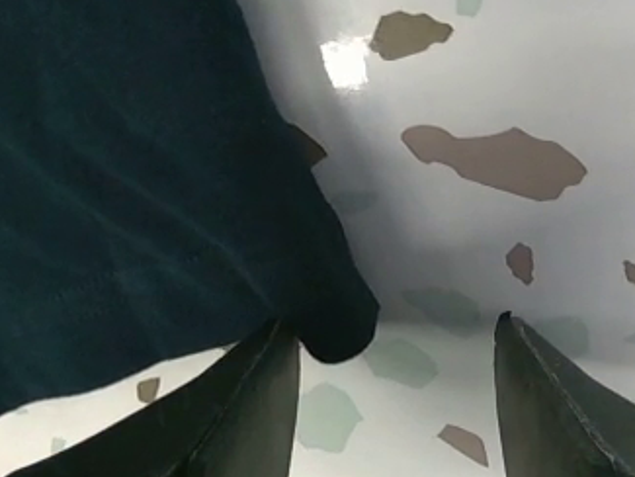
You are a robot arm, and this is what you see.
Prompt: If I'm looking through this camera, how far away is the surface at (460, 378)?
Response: 15.7 cm

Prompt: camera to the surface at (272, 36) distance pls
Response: 13.2 cm

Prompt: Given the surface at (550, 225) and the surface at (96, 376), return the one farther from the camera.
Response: The surface at (96, 376)

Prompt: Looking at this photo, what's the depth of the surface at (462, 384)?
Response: 15.8 cm

